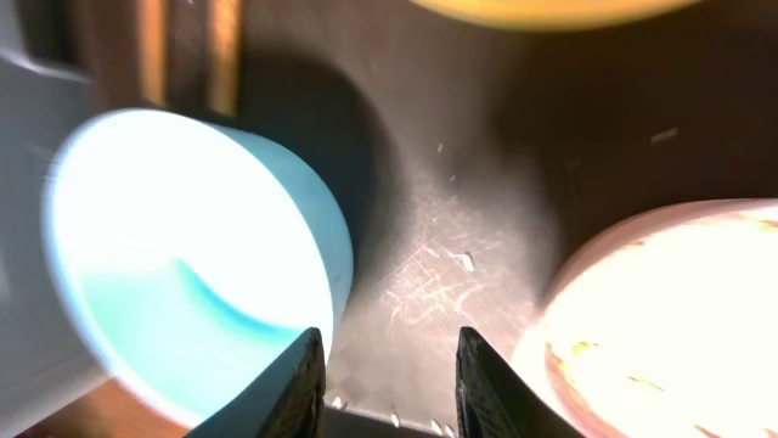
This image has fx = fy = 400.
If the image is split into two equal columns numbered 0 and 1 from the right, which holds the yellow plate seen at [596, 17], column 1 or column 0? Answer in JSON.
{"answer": "column 0"}

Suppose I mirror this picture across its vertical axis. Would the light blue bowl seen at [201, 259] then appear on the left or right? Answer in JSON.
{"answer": "right"}

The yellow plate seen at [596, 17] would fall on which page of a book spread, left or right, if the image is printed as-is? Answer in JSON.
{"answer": "right"}

